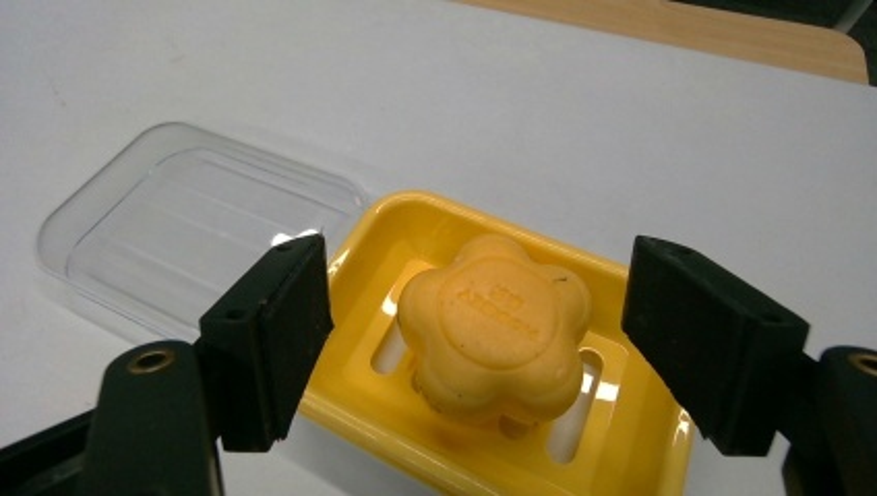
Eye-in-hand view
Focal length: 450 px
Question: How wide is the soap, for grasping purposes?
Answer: 2.3 in

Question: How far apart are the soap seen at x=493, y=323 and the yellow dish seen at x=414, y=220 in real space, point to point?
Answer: 2.4 in

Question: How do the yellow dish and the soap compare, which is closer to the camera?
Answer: the soap

